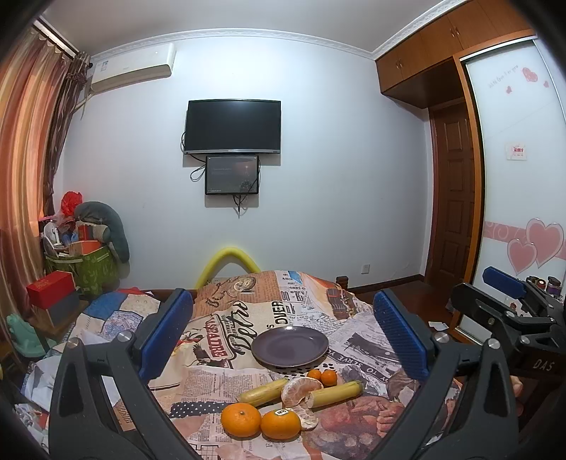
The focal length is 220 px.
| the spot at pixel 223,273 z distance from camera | 166.9cm. |
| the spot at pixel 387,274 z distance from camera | 209.7cm. |
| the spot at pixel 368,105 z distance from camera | 175.1cm. |
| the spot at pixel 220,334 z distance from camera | 52.7cm. |
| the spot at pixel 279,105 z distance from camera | 151.1cm. |
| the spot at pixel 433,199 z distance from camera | 197.2cm. |
